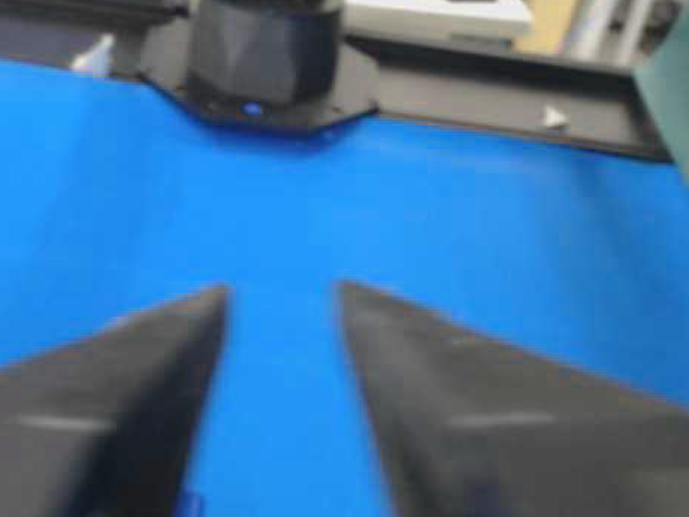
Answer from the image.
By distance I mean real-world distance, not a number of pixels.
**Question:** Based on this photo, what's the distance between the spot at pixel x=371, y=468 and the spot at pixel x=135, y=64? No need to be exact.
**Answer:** 459 millimetres

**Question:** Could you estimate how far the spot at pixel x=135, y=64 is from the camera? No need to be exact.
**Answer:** 824 millimetres

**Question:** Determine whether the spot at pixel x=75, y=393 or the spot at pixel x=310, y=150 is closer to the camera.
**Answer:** The spot at pixel x=75, y=393

